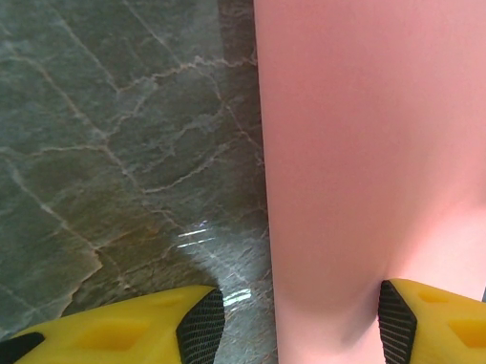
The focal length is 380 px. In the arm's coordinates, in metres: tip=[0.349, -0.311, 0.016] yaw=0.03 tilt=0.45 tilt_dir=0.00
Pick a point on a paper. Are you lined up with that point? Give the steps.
Paper: pixel (401, 117)
Spot straight below the gripper: (293, 290)
Offset right in the image ≈ 0.027 m
Offset up in the image ≈ 0.042 m
Image right, in the arm's axes = (cos(yaw), sin(yaw)) = (cos(0.03), sin(0.03)) = (1.000, 0.030)
Image up, in the arm's axes = (-sin(yaw), cos(yaw)) = (-0.030, 1.000)
Move = offset right × image right + offset up × image up = 0.027 × (1.000, 0.030) + 0.042 × (-0.030, 1.000) = (0.026, 0.043) m
Target = tip + move = (0.349, -0.311) + (0.026, 0.043) = (0.375, -0.268) m
Distance to move = √(0.026² + 0.043²) = 0.050 m
Lined up (within 0.02 m)? 0.050 ≥ 0.02, so no
